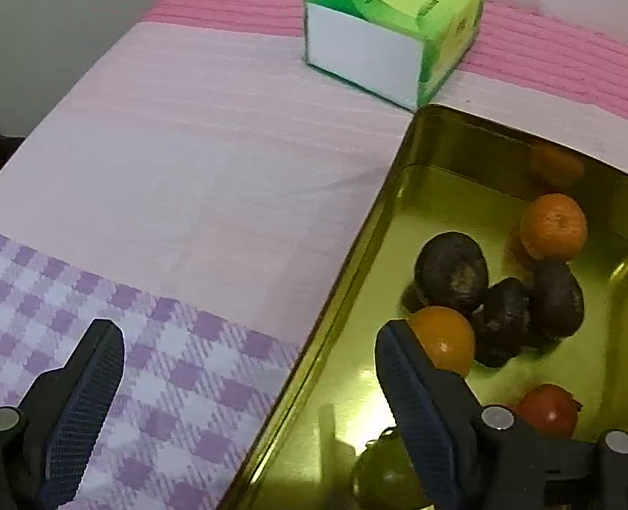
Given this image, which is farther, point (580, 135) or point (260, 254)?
point (580, 135)

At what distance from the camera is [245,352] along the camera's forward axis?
0.211m

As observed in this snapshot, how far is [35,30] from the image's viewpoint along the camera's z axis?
1.971 feet

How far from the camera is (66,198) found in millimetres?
261

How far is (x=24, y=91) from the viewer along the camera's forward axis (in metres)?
0.747

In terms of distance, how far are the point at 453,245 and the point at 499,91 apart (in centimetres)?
18.2

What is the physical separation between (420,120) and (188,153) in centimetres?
14.6

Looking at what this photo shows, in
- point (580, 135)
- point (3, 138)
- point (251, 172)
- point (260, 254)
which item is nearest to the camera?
point (260, 254)

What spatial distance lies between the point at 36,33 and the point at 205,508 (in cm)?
77.5

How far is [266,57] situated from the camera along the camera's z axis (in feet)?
1.106

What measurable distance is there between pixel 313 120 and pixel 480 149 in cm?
11.3

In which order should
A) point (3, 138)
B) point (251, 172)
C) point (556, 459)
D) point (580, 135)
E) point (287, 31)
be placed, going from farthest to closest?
1. point (3, 138)
2. point (287, 31)
3. point (580, 135)
4. point (251, 172)
5. point (556, 459)

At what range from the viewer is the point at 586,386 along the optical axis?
20.0cm

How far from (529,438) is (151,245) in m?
0.216

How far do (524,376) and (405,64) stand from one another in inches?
7.93

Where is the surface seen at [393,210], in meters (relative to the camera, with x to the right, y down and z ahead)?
(0.044, -0.024, 0.252)

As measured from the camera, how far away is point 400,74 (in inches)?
11.23

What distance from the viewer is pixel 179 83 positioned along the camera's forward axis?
0.321 meters

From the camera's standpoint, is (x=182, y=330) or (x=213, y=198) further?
(x=213, y=198)

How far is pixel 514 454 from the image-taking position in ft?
0.233

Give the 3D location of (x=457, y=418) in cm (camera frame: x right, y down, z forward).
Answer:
(2.9, 3.2, 8.3)

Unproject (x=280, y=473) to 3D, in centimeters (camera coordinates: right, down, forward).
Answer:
(-1.2, 9.5, 18.3)

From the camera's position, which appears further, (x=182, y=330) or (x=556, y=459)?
(x=182, y=330)
